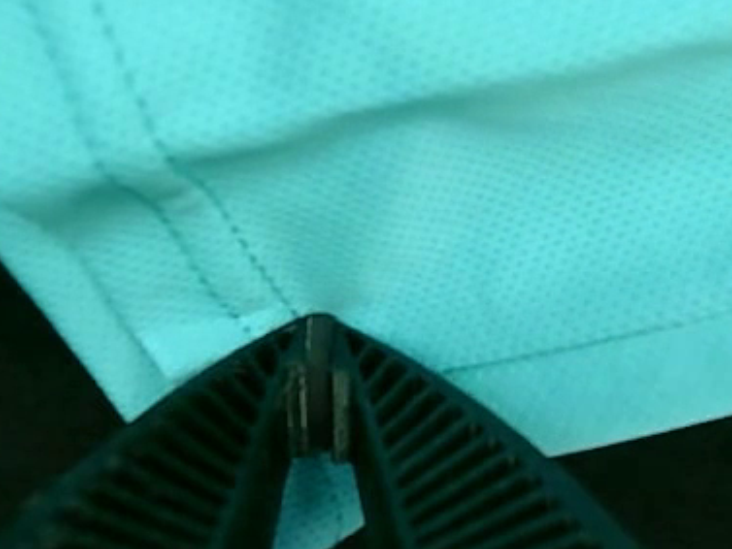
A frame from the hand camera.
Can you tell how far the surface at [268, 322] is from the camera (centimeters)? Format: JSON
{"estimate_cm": 12.6}
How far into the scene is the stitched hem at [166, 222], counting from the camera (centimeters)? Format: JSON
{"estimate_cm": 12.1}
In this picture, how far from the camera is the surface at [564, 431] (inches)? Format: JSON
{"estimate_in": 5.1}
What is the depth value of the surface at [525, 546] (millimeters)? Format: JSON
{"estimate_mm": 87}
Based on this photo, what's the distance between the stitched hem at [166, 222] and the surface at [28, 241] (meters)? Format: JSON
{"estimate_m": 0.021}
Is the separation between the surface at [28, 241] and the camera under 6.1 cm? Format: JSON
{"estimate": false}
